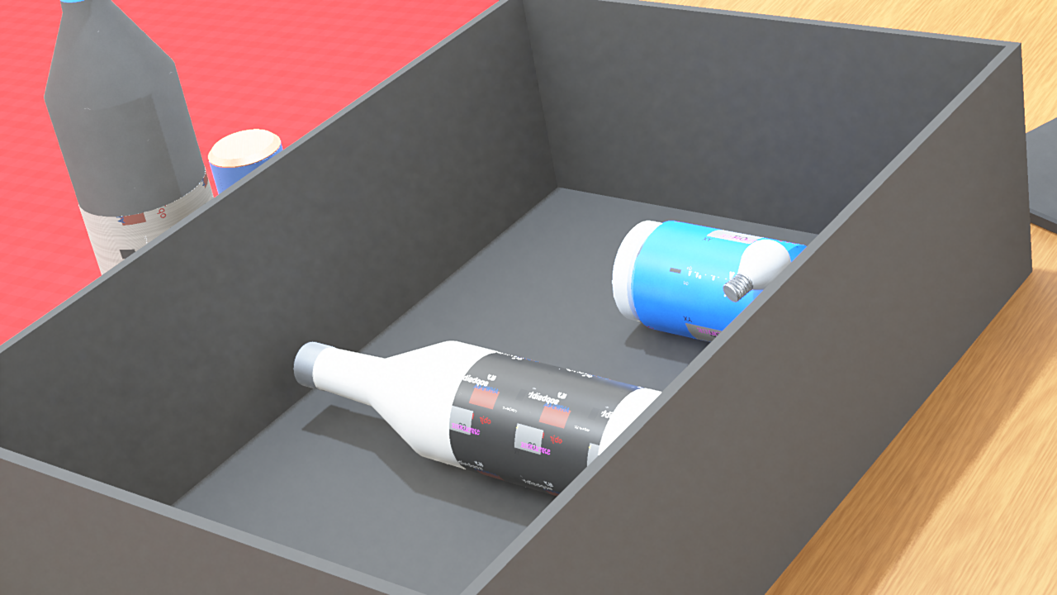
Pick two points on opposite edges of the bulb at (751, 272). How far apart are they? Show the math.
Physical span ≈ 4.7 cm
Edge pixels: (727, 297), (779, 244)
Span in pixels = √((779 − 727)² + (297 − 244)²) = 74 px
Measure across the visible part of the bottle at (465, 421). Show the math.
Physical span ≈ 7.4 cm
Edge pixels: (455, 465), (484, 348)
Span in pixels = √((484 − 455)² + (465 − 348)²) = 121 px
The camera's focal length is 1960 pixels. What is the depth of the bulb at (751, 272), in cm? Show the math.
Depth = focal length × physical span / span in pixels = 1960 × 4.7 / 74 = 124.5 cm
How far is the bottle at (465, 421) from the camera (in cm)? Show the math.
Depth = focal length × physical span / span in pixels = 1960 × 7.4 / 121 = 119.9 cm
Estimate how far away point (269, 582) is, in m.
0.933
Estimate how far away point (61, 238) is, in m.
3.664
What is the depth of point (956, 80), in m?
1.278
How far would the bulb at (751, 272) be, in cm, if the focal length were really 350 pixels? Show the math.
Depth = focal length × physical span / span in pixels = 350 × 4.7 / 74 = 22.2 cm
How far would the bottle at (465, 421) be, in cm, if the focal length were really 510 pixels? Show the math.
Depth = focal length × physical span / span in pixels = 510 × 7.4 / 121 = 31.2 cm
